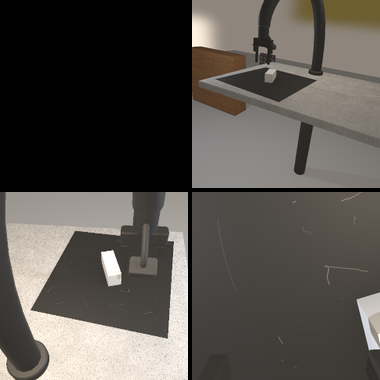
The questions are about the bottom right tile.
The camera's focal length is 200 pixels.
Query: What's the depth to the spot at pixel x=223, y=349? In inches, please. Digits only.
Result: 6.8
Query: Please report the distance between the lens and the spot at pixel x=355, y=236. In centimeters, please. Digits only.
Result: 12.8
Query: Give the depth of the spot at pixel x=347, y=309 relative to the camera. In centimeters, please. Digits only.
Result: 15.1
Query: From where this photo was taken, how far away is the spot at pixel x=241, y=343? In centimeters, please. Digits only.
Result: 16.9
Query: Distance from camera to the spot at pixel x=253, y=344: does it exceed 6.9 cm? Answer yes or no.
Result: Yes.
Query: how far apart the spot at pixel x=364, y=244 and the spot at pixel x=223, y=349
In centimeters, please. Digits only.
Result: 14.2
